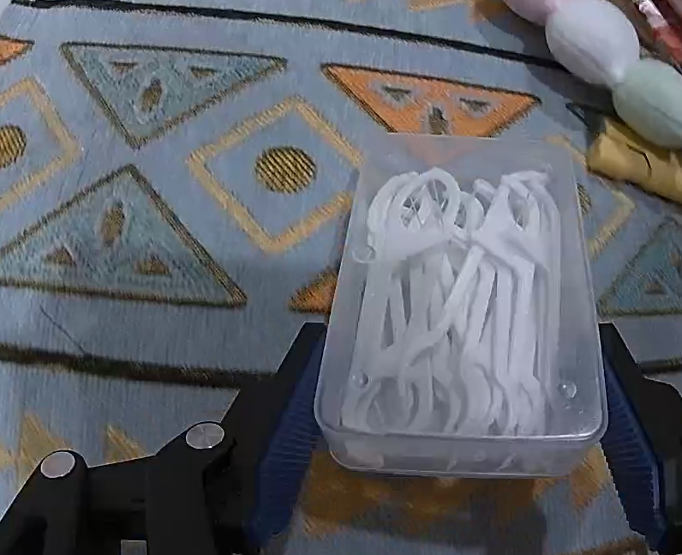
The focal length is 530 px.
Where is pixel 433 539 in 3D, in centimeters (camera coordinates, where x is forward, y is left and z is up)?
(13.2, -2.2, -7.3)

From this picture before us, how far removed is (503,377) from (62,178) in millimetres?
138

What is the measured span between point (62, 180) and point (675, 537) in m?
0.174

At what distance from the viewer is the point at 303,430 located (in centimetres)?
9.9

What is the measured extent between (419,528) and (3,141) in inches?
6.82

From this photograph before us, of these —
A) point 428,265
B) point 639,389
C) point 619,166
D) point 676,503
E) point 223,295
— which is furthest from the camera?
point 619,166

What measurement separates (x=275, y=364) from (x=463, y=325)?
0.186ft

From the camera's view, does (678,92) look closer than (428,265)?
No

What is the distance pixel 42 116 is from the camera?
153 mm

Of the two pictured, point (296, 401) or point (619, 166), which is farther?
point (619, 166)

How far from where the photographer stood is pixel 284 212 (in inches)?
6.16

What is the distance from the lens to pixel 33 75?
0.156 metres

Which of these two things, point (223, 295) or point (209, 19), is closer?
point (223, 295)

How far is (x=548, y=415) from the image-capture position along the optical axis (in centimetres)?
9.5

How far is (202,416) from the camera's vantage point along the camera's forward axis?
13.4 centimetres

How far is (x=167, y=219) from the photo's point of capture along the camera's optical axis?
0.150m

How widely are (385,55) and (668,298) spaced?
140mm

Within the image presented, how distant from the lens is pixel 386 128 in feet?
0.562

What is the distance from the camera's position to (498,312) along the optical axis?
109 millimetres

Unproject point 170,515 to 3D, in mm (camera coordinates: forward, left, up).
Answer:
(68, 26, -34)

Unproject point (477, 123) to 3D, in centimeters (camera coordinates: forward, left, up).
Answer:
(17.9, -4.8, 5.5)

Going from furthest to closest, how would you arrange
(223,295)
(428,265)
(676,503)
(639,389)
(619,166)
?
(619,166) → (223,295) → (428,265) → (639,389) → (676,503)
